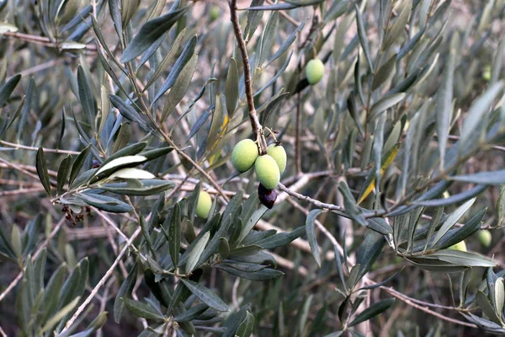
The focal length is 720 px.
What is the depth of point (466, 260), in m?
0.466
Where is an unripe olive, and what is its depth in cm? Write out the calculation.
Location: (244, 155)
Endpoints: (238, 171), (250, 139)
Size in the image = sqrt((250 - 238)**2 + (171 - 139)**2) = 34 px
Physical size ~ 2.2 cm
Distance from the camera = focal length * physical size / size in the image = 720 * 2.2 / 34 = 46.6 cm
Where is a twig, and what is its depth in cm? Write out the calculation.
Location: (102, 280)
Endpoints: (63, 332), (140, 228)
Size in the image = sqrt((140 - 63)**2 + (332 - 228)**2) = 129 px
Physical size ~ 7.9 cm
Distance from the camera = focal length * physical size / size in the image = 720 * 7.9 / 129 = 44.1 cm
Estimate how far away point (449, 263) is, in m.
0.465
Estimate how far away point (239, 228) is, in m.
0.470
